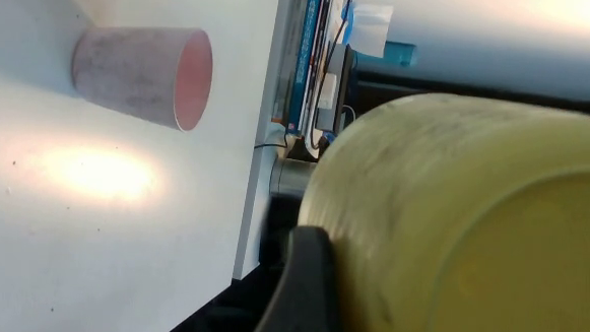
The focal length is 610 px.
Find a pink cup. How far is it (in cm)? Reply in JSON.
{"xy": [150, 73], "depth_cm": 42.4}
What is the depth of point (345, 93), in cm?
117.9
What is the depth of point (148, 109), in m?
0.434
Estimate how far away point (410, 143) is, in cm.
12.0
